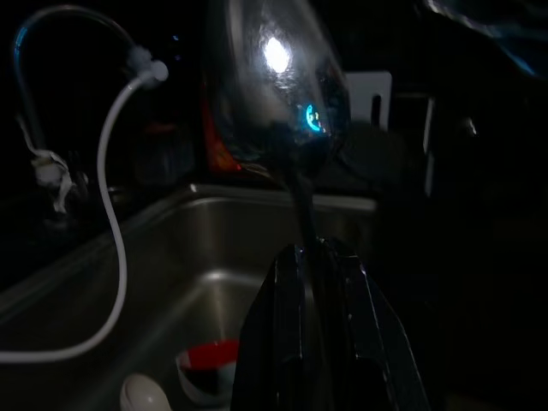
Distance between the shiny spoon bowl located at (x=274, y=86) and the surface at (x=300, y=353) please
Approx. 8 centimeters.
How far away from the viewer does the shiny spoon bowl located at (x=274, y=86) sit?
Approx. 11 centimeters.
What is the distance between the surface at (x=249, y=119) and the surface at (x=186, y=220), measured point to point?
Approx. 57 centimeters.
